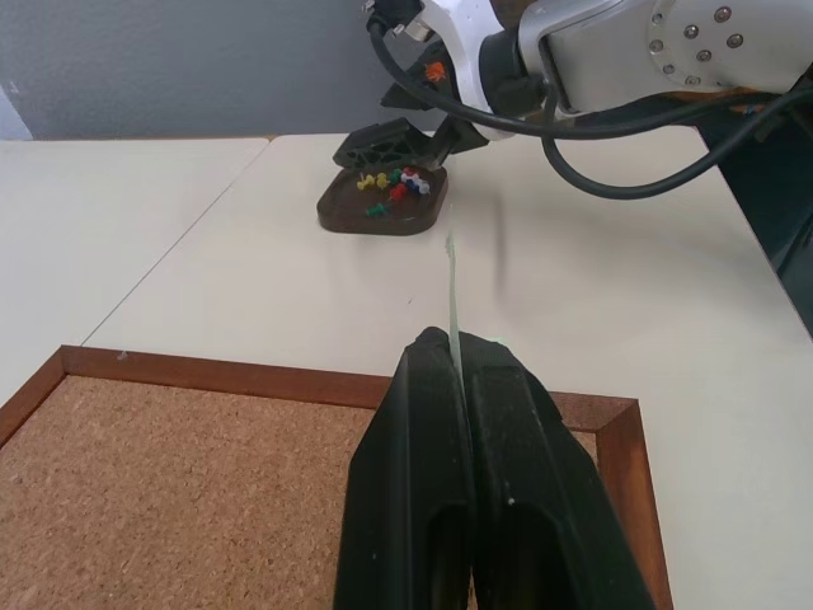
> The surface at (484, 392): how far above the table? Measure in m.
0.133 meters
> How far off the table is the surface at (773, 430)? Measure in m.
0.000 meters
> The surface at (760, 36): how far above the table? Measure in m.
0.129 meters
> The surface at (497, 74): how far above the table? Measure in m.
0.110 meters
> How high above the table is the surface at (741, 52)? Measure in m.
0.123 meters
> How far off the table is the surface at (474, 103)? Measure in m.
0.097 meters
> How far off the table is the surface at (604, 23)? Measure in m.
0.133 meters
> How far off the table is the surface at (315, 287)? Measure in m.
0.000 meters
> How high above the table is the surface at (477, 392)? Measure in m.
0.132 meters
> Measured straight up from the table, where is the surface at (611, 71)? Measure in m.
0.112 meters
